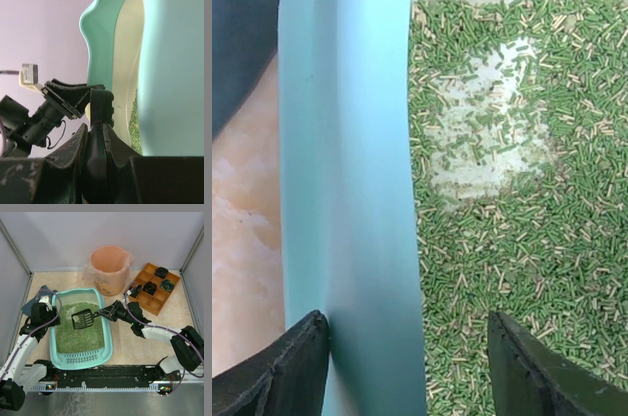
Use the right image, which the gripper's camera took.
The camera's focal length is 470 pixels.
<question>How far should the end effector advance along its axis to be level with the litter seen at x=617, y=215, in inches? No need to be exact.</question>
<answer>4</answer>
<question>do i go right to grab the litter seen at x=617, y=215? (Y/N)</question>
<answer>Y</answer>
